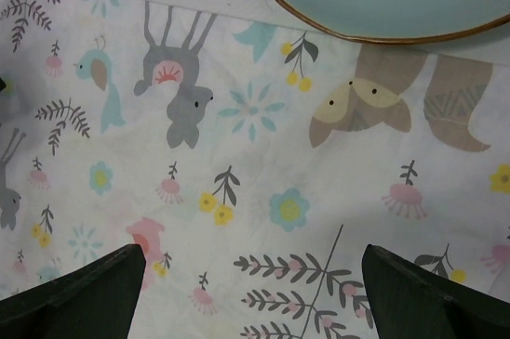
What side-to-side motion aligns the claw with the teal plate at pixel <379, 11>? (in millimeters) Number only. Count right as positive.
=> 66
I need the approach-axis distance from the fingertips to the teal plate. (in millimeters) Number only.
=> 119
How much reach is still needed along the approach axis to get level with the fabric at pixel <250, 150>? (in millimeters) Number only.
=> 94
